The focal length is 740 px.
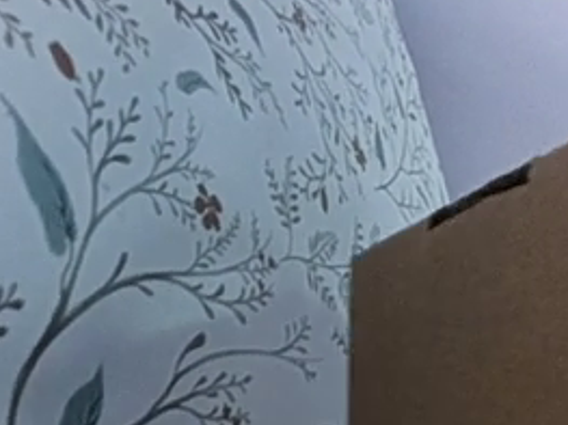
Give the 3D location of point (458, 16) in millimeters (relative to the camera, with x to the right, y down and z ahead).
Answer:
(161, -184, 657)

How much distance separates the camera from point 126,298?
0.499ft

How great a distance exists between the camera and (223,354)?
185mm

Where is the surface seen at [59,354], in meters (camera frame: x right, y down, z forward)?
(-0.041, 0.025, 0.128)

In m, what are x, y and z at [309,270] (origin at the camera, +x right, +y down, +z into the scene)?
(0.009, 0.021, 0.260)

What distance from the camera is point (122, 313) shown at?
15.0cm

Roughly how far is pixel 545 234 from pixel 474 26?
1.913 ft

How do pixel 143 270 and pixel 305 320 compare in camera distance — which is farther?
pixel 305 320

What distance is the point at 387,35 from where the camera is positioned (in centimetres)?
55.0

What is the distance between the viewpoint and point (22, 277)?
0.124 meters

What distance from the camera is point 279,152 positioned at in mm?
263

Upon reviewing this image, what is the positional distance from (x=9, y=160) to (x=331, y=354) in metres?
0.159

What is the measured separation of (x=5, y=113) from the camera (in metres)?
0.131

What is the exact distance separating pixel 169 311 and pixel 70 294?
35mm

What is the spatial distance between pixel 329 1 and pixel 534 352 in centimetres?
31.8

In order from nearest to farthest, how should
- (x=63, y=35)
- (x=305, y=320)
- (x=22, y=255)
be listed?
(x=22, y=255)
(x=63, y=35)
(x=305, y=320)

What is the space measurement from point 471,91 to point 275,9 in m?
0.397

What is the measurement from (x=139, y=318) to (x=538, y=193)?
8.6 cm

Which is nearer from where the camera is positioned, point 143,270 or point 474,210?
point 474,210

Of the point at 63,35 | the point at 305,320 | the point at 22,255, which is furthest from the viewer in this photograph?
the point at 305,320

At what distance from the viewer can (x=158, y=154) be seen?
0.181 metres

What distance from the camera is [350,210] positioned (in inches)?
12.92
